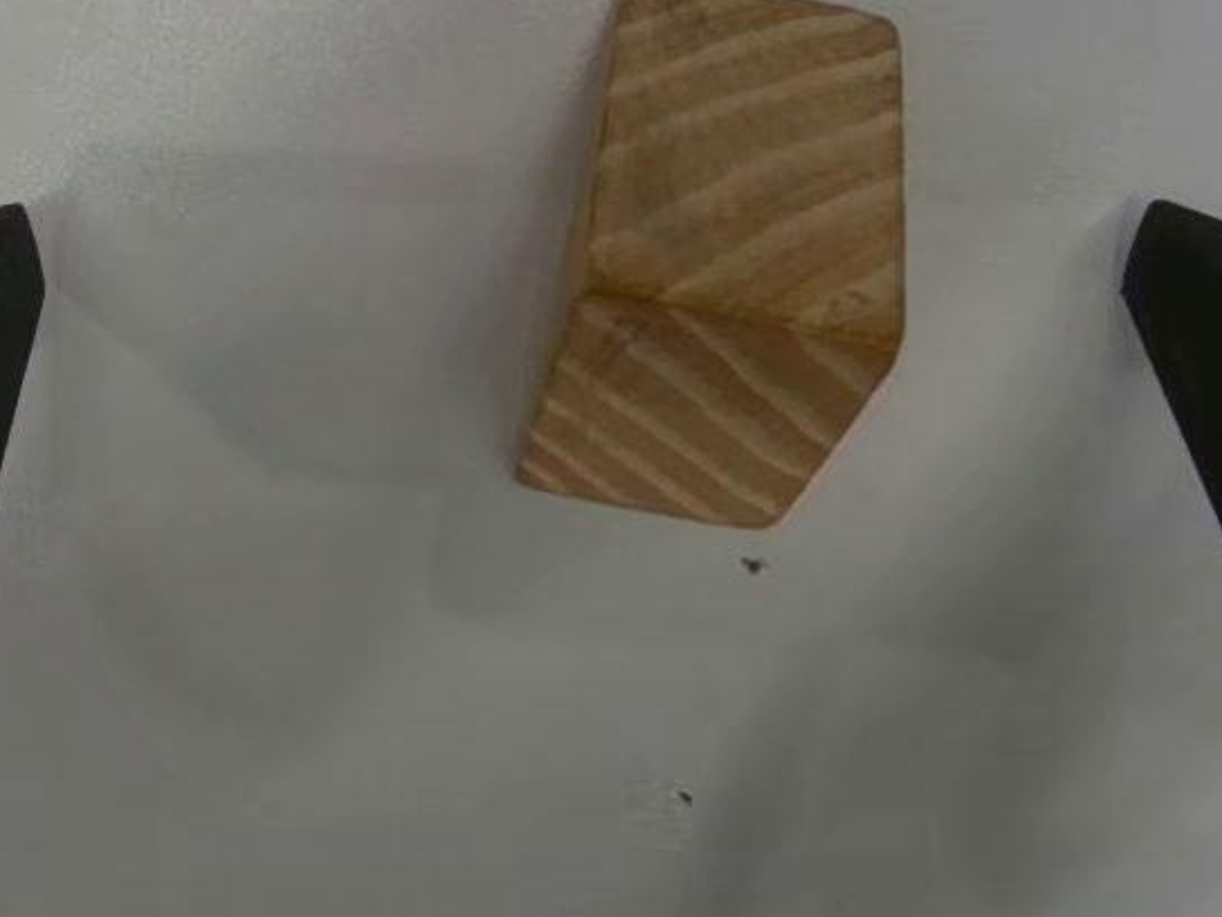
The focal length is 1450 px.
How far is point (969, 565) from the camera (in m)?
0.138
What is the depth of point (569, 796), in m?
0.143
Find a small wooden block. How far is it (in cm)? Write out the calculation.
Position in the image: (731, 320)
Opposite edges: (575, 223), (901, 291)
Size in pixels = sqrt((901 - 575)^2 + (291 - 223)^2) = 333 px
Actual size ≈ 2.5 cm
Depth = focal length * actual size / size in pixels = 1450 * 2.5 / 333 = 10.9 cm
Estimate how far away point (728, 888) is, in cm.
14.5
